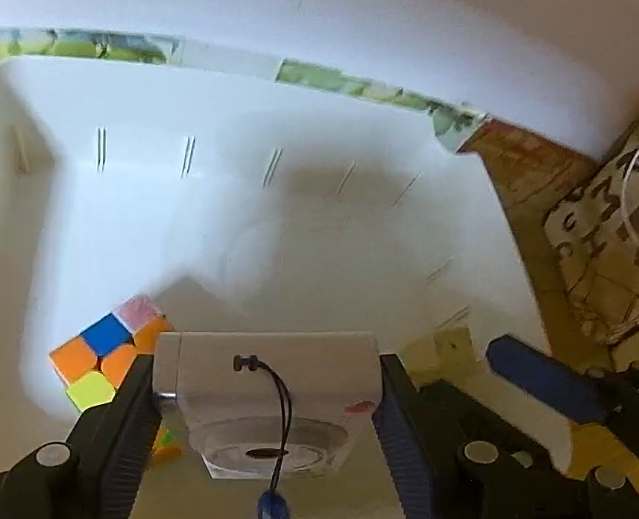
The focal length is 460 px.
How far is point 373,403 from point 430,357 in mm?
163

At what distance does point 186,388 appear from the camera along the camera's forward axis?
0.102 meters

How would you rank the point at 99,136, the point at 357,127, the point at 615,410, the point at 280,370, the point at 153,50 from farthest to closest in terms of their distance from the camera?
the point at 357,127, the point at 99,136, the point at 153,50, the point at 615,410, the point at 280,370

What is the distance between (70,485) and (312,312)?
0.227m

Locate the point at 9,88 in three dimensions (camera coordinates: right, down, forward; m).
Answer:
(-0.176, -0.099, 0.206)

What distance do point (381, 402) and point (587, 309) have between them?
366 millimetres

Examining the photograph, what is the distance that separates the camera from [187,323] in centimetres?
25.5

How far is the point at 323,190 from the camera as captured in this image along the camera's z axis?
341 millimetres

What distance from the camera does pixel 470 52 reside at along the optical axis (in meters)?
0.265

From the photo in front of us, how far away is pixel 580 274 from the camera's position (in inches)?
15.43

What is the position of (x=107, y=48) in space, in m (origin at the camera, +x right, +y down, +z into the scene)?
(-0.117, -0.121, 0.219)

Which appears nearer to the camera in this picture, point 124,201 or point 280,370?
point 280,370

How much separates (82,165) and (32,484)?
10.29 inches

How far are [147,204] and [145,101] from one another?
0.229 ft

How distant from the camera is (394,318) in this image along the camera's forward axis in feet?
1.027

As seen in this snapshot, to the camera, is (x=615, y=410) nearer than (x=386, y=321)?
Yes

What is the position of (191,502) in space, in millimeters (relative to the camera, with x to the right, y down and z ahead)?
(-61, 123, 200)

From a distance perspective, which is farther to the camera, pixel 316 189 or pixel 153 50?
pixel 316 189

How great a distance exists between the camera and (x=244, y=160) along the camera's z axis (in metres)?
0.306

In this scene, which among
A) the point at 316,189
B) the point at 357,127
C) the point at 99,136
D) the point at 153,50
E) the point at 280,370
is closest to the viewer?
the point at 280,370

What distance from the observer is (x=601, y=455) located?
12.83 inches

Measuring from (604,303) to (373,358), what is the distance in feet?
1.172

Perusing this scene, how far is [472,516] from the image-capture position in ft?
0.226
